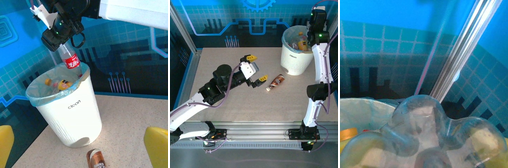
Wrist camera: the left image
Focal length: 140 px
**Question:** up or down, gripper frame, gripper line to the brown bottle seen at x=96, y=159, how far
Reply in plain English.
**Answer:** It's 14.1 inches down.

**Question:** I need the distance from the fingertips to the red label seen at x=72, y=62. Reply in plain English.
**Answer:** 16.5 inches.

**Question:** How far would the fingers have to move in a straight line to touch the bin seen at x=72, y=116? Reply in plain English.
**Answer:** Roughly 15.8 inches.

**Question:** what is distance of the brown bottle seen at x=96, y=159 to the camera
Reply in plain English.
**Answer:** It's roughly 17.9 inches from the lens.

